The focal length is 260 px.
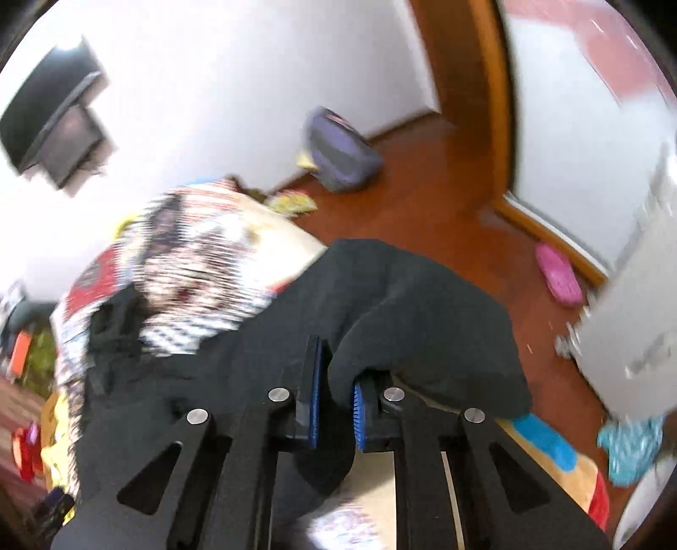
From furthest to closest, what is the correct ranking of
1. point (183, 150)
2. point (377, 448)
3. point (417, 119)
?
point (417, 119) → point (183, 150) → point (377, 448)

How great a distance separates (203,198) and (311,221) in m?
0.695

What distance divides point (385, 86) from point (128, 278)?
5.486ft

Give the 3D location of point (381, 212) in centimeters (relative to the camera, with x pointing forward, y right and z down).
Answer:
(113.6, 23.1, -30.4)

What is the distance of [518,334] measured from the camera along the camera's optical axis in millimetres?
641

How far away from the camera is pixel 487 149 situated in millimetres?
1169

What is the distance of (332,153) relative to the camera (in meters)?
1.200

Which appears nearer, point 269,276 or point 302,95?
point 269,276

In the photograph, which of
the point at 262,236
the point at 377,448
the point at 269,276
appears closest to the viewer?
the point at 377,448

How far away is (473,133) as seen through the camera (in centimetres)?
130.1

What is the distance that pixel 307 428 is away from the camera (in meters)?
0.069

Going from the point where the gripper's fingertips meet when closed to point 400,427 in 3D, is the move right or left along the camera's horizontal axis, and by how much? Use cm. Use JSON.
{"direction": "right", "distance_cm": 2.0}

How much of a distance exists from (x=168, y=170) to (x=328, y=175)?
0.850 meters

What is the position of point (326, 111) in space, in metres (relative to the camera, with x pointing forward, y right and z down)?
(1.225, -0.023, -0.930)

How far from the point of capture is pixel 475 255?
0.845 metres

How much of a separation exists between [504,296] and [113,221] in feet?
6.082

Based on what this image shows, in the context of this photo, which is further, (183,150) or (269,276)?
(183,150)

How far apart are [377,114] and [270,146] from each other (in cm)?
71.7

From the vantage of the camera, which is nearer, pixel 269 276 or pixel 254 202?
pixel 269 276

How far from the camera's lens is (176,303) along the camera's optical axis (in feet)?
1.461

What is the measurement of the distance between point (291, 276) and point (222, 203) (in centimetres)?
33.3

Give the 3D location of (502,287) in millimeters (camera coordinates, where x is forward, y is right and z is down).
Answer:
(742, 579, 28)

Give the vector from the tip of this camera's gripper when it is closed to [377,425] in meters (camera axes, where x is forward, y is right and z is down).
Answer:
(-0.059, 0.013, 0.008)

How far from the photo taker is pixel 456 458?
5.8cm

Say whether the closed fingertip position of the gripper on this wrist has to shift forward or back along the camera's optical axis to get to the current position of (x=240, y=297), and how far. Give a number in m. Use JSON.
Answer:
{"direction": "forward", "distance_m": 0.299}

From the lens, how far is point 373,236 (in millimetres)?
1068

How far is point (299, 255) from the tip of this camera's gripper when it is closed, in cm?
37.9
